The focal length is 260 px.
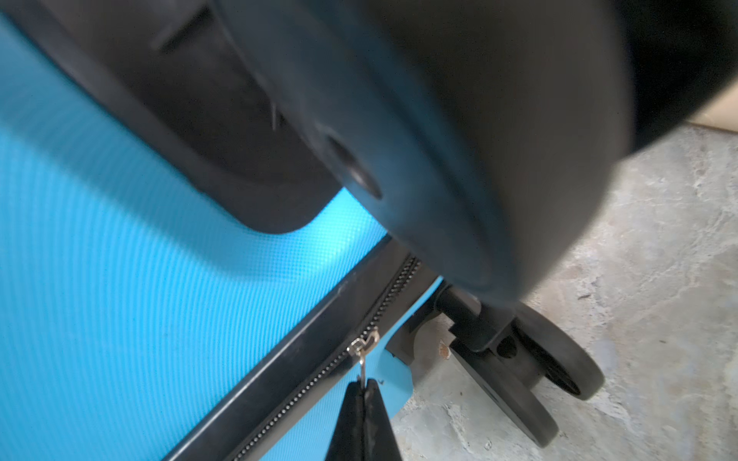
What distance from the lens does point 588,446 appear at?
5.23 inches

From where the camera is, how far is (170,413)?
0.07 m

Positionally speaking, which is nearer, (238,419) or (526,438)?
(238,419)

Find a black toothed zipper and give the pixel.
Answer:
(311, 393)

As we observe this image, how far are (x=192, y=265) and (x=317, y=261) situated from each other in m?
0.03

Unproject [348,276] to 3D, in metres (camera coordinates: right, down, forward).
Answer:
(-0.003, 0.009, 0.085)

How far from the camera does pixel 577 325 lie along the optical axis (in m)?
0.16

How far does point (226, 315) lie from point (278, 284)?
1.5 cm

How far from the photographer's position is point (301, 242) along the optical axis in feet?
0.24

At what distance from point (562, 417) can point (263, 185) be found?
188 millimetres

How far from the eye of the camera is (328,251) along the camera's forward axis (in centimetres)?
7.8

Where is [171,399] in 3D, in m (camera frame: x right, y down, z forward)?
(-0.052, 0.040, 0.073)

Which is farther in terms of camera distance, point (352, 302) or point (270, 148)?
point (352, 302)

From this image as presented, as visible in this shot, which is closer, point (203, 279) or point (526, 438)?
point (203, 279)

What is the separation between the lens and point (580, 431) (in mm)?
137

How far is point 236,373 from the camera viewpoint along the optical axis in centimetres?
8.0

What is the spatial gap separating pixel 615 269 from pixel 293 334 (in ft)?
0.66

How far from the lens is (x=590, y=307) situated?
160 millimetres
